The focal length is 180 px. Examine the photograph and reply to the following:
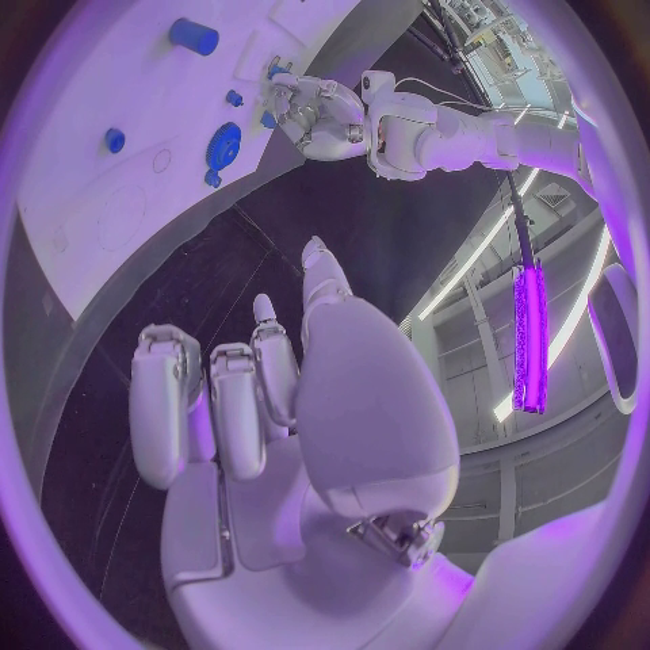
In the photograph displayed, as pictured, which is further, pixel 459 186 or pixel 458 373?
pixel 458 373

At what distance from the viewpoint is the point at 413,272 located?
119.4 cm

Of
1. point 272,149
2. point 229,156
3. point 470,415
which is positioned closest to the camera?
point 229,156

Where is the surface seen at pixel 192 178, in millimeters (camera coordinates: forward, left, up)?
(186, 174, 161)

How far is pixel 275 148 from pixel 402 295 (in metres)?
1.200

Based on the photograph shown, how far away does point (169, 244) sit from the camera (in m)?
0.232

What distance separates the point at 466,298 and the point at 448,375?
1.011 meters

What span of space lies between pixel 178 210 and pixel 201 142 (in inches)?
3.46

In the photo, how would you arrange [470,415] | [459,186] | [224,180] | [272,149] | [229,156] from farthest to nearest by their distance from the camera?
[470,415] → [459,186] → [272,149] → [224,180] → [229,156]

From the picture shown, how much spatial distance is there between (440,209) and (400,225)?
0.313 meters

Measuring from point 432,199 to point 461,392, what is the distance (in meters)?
2.260

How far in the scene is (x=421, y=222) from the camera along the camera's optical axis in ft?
3.303

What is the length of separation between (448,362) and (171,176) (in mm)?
3212

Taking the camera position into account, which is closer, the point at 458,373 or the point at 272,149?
the point at 272,149

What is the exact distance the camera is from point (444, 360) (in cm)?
249.4

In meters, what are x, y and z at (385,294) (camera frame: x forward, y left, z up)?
(1.283, -0.479, 0.174)

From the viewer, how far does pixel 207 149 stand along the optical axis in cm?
17.3

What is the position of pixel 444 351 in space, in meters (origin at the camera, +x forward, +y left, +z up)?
(2.502, -1.983, -0.344)

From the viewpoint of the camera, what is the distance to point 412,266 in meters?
1.166

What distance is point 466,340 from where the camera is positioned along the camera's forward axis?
88.16 inches

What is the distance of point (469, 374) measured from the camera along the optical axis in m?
2.093

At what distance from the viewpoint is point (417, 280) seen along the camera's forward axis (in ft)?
4.033
